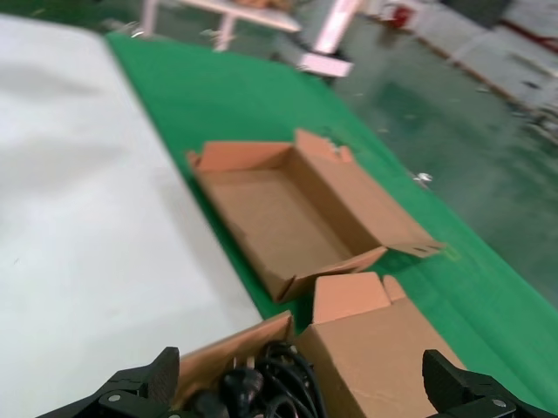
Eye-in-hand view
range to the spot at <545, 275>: 2566 mm
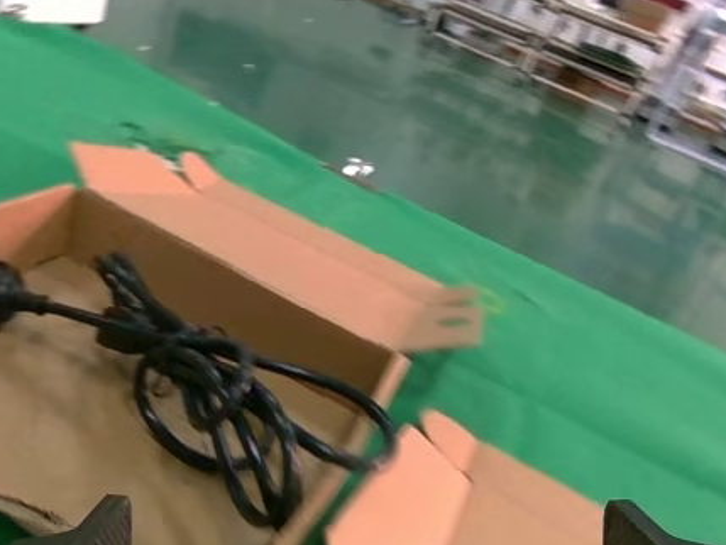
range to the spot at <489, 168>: 3978 mm
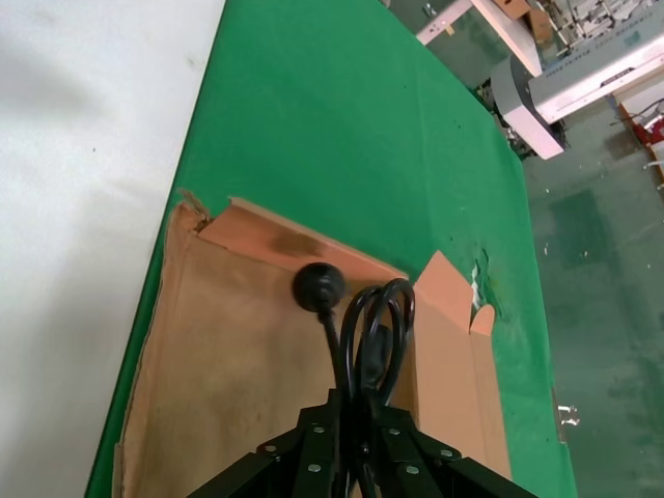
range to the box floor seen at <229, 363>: 269 mm
